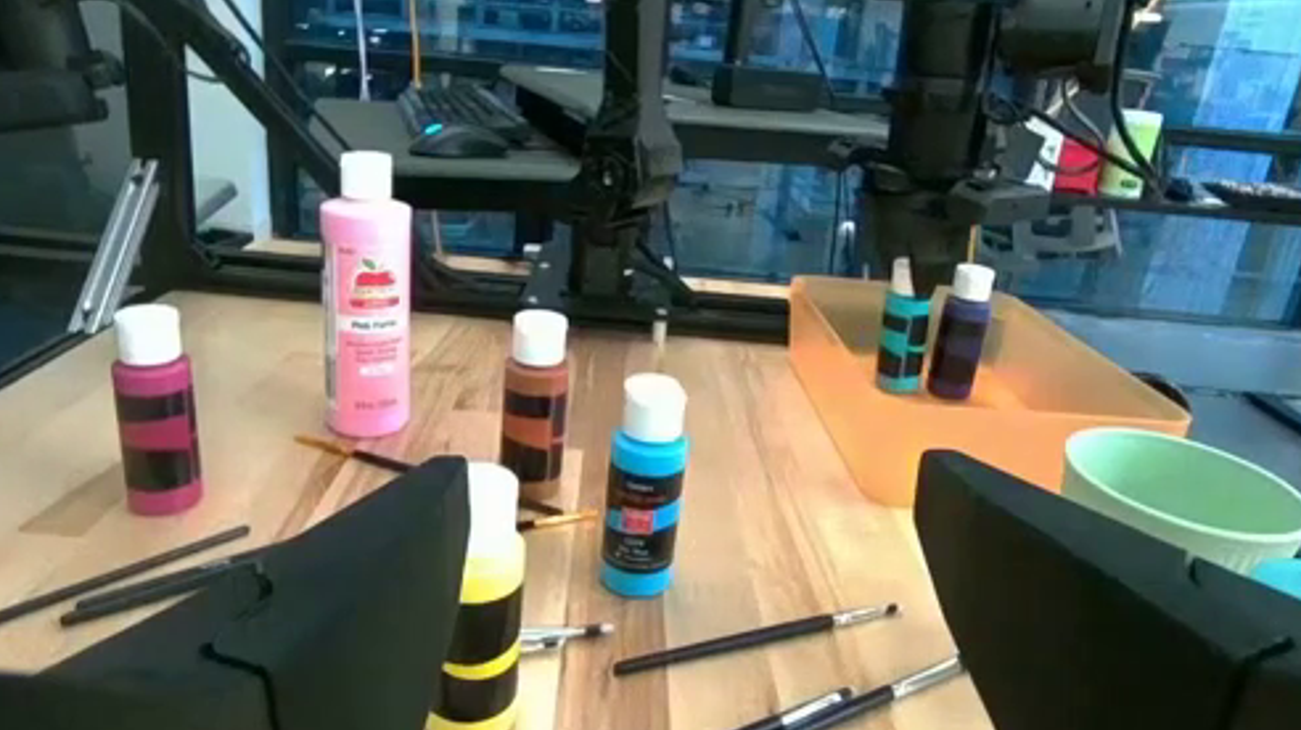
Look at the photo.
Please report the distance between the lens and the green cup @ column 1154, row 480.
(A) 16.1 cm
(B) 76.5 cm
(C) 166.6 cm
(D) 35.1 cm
(D) 35.1 cm
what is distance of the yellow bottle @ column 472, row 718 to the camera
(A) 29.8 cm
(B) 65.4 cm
(A) 29.8 cm
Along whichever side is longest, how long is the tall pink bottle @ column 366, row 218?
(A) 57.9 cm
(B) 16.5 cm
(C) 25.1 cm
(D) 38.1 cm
(B) 16.5 cm
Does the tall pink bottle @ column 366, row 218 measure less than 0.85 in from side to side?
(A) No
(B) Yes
(A) No
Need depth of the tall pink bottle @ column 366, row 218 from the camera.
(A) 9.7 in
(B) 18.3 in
(B) 18.3 in
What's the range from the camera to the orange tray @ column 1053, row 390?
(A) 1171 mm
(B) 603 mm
(B) 603 mm
